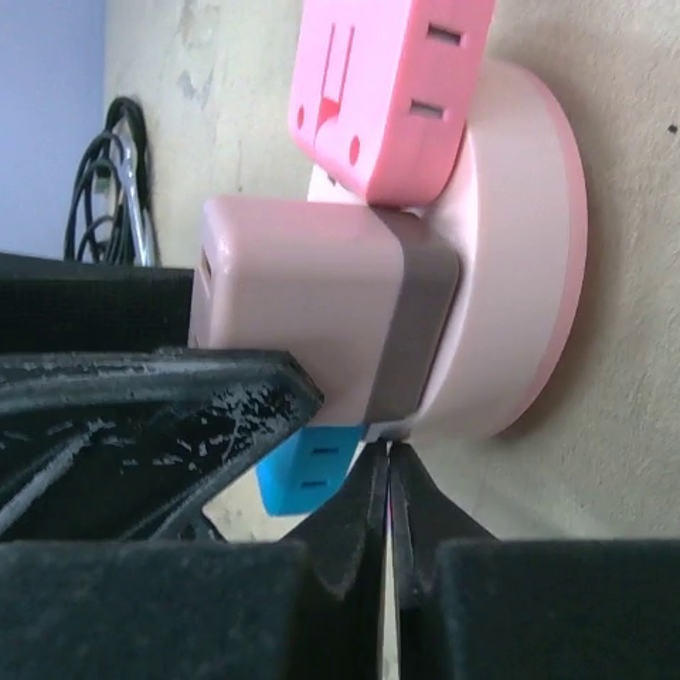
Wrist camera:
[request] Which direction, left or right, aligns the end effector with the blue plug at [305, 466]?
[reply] Going by the photo, left.
